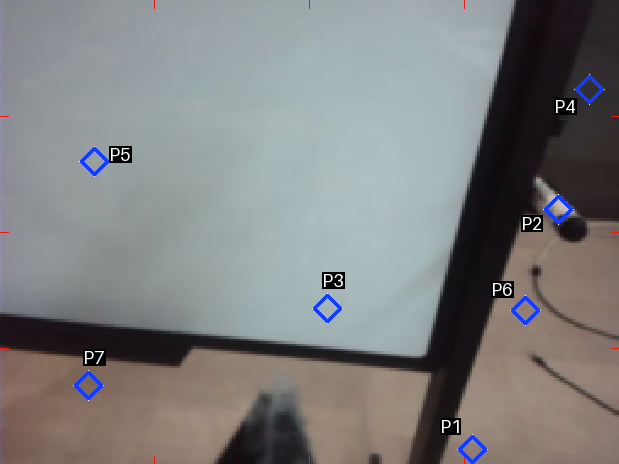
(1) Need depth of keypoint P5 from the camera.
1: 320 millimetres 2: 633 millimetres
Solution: 1
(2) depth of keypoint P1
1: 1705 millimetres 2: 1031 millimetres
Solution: 2
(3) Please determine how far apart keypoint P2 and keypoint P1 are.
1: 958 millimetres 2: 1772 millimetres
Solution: 1
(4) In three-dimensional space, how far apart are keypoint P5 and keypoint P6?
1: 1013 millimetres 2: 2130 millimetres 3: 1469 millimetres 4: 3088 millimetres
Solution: 3
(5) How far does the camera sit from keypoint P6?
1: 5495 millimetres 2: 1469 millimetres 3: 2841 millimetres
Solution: 2
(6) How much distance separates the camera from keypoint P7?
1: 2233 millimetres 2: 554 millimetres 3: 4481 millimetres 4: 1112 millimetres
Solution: 4
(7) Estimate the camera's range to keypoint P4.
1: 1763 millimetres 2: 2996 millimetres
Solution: 1
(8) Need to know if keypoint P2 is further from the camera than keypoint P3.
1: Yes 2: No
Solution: 2
